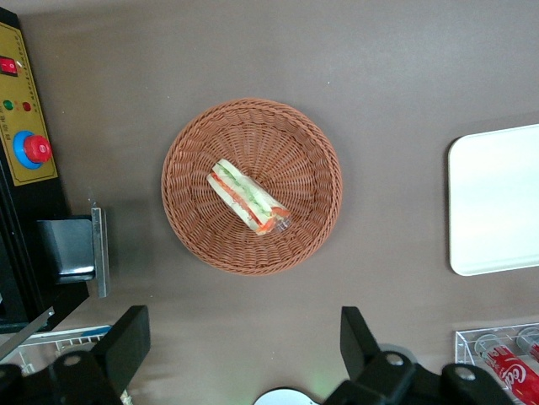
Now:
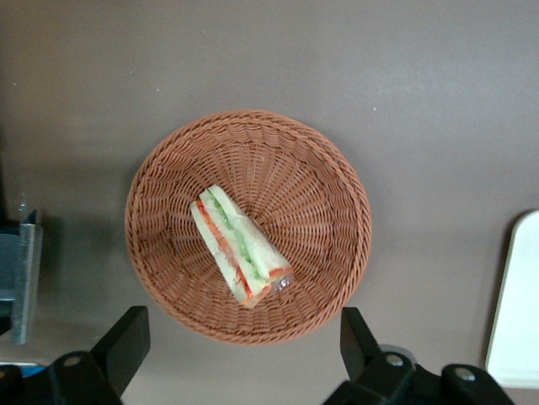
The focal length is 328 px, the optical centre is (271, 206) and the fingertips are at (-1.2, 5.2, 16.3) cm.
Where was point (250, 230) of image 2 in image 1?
[253, 184]
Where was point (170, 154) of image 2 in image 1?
[187, 141]
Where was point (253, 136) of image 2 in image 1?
[244, 118]
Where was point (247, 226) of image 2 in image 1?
[250, 182]
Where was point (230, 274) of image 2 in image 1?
[244, 215]
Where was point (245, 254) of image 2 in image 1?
[252, 199]
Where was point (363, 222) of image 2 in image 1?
[333, 165]
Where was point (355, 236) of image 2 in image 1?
[330, 177]
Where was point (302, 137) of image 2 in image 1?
[278, 112]
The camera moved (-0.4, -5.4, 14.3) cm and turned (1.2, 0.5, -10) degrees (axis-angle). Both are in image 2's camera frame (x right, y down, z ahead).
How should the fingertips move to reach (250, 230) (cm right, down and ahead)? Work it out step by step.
Match in image 1: (253, 184)
Lens distortion: small
With the camera's turn undone = (253, 184) rotated by (-1.2, -0.5, 10) degrees = (254, 188)
Disparity in y = 188 - 230 = -42 px
Pixels from centre = 188 - 206 = -18 px
Depth = (focal length × move down - pixels from centre × move ahead) / disparity = (328 × (-5.4) - (-18) × 14.3) / (-42) = (-1771.2 - (-257.4)) / (-42) = -1513.8 / (-42) = 36.0 cm
Right of the camera = (x - centre x) × depth / focal length = (250 - 271) × 36.0 / 328 = -2.3 cm
Down from the camera = (y - centre y) × depth / focal length = (230 - 206) × 36.0 / 328 = 2.6 cm
From the fingertips = (right, down, depth) - fingertips = (-2.3, 2.6, 36.0) - (-1.2, 5.2, 16.3) = (-1.1, -2.6, 19.7) cm
Between the fingers? no
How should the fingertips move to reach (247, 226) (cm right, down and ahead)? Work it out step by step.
Match in image 1: (250, 182)
Lens distortion: small
With the camera's turn undone = (250, 182) rotated by (-1.2, -0.5, 10) degrees = (251, 185)
Disparity in y = 185 - 226 = -41 px
Pixels from centre = 185 - 206 = -21 px
Depth = (focal length × move down - pixels from centre × move ahead) / disparity = (328 × (-5.4) - (-21) × 14.3) / (-41) = (-1771.2 - (-300.3)) / (-41) = -1470.9 / (-41) = 35.9 cm
Right of the camera = (x - centre x) × depth / focal length = (247 - 271) × 35.9 / 328 = -2.6 cm
Down from the camera = (y - centre y) × depth / focal length = (226 - 206) × 35.9 / 328 = 2.2 cm
From the fingertips = (right, down, depth) - fingertips = (-2.6, 2.2, 35.9) - (-1.2, 5.2, 16.3) = (-1.4, -3.0, 19.6) cm
Between the fingers? no
